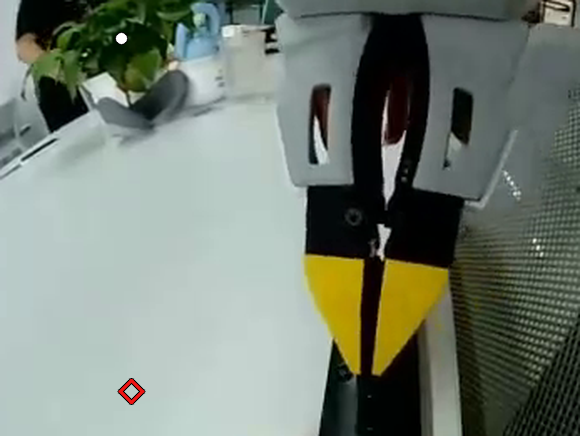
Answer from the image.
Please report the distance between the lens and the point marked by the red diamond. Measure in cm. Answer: 15.4 cm
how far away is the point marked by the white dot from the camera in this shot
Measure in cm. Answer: 52.5 cm
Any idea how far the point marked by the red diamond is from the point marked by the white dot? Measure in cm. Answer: 59.9 cm
